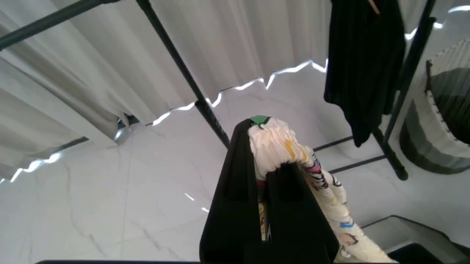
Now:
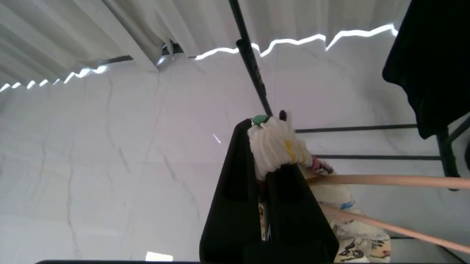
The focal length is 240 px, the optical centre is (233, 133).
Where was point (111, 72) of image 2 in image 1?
[67, 157]
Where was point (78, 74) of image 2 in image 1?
[27, 169]
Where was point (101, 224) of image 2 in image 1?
out of view
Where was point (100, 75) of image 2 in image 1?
[54, 164]
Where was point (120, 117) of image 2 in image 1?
[85, 201]
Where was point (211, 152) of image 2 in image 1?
[189, 210]
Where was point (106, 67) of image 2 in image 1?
[59, 154]
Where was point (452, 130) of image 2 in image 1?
[384, 130]
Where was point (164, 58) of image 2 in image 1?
[120, 131]
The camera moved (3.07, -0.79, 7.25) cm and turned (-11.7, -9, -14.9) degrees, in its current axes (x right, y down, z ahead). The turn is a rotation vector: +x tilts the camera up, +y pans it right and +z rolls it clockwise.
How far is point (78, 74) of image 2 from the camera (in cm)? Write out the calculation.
In image 1: (27, 169)
Lens distortion: small
Corrected for the turn = (27, 169) rotated by (11.7, 9, 14.9) degrees = (87, 75)
Disparity in x = 87 - 78 = 9 px, too small to triangulate
Depth by eye ≈ 213.2 cm
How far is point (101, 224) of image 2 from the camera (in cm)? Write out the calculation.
In image 1: out of view, so can't triangulate
Depth by eye ≈ 142.7 cm
